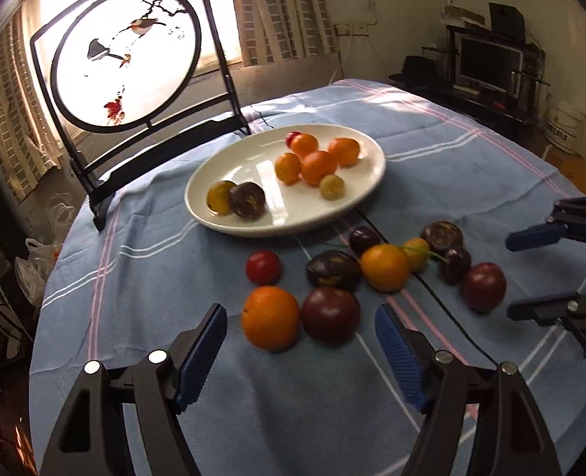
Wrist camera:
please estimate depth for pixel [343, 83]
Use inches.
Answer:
27
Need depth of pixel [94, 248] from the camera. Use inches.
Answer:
12
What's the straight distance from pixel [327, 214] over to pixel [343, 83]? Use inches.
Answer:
27
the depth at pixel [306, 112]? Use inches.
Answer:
21
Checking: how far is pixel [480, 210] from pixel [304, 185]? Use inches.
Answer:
9
